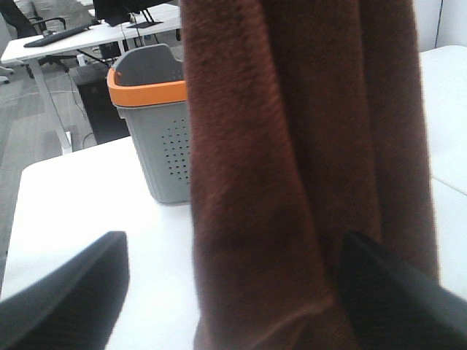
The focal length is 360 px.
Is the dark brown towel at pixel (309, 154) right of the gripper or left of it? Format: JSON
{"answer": "right"}

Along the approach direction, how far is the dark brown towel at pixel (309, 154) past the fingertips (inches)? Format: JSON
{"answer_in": 0.4}

